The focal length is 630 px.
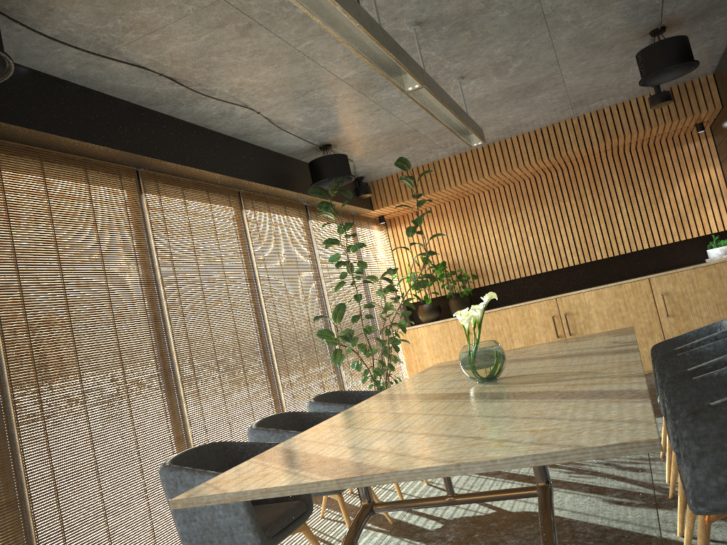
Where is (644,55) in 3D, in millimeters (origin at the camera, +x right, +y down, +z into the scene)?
(2541, -1958, 5684)

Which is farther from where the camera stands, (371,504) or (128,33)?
(128,33)

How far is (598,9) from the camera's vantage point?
504cm

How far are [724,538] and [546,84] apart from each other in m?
4.78

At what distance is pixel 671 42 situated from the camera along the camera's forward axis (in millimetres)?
5544

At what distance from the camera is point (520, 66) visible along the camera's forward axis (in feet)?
19.4

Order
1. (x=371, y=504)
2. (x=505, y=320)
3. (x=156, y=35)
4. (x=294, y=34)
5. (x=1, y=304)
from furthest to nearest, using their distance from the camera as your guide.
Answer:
(x=505, y=320), (x=294, y=34), (x=156, y=35), (x=1, y=304), (x=371, y=504)

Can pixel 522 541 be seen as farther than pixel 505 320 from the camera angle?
No

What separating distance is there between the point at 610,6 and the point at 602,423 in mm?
4056

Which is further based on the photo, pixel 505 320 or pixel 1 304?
pixel 505 320

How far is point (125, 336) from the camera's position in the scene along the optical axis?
454 cm

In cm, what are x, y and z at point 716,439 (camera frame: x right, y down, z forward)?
(136, 64, 242)

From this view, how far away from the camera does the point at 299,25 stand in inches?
166

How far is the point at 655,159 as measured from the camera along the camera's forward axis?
349 inches

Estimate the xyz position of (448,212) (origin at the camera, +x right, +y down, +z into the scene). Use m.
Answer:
(1.35, -0.95, 10.01)

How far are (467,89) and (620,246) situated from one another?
4.15m

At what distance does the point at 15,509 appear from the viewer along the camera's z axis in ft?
11.4

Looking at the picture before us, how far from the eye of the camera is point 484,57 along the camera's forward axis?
550 cm

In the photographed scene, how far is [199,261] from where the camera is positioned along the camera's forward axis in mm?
5553

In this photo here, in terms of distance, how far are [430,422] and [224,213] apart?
3.80 m

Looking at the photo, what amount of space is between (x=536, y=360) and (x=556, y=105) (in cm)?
412

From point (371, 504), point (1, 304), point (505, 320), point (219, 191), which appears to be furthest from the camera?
point (505, 320)

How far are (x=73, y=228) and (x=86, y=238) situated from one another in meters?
0.12
